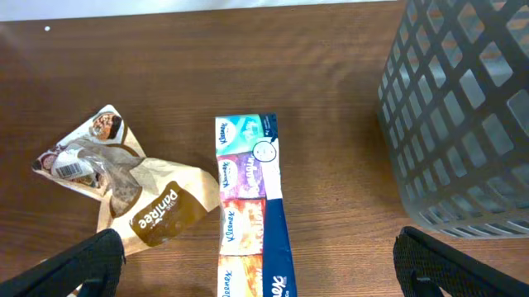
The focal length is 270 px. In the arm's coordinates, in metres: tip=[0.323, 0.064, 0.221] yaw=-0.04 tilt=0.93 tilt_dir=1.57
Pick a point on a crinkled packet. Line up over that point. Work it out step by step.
Crinkled packet: at (157, 194)
Spot straight below the gripper: (272, 270)
Offset right in the image ≈ -0.127 m
Offset up in the image ≈ 0.076 m
Image right, in the arm's axes = (cos(yaw), sin(yaw)) = (cos(-0.04), sin(-0.04)) = (0.999, -0.040)
Image up, in the arm's axes = (-sin(yaw), cos(yaw)) = (0.040, 0.999)
Move = offset right * image right + offset up * image up = -0.127 * (0.999, -0.040) + 0.076 * (0.040, 0.999) = (-0.124, 0.081) m
New position = tip + move = (0.323, 0.064) + (-0.124, 0.081) = (0.199, 0.145) m
Length of the move = sqrt((-0.124)^2 + 0.081^2) = 0.148 m
Lined up before moving (within 0.02 m)? 0.148 >= 0.02, so no
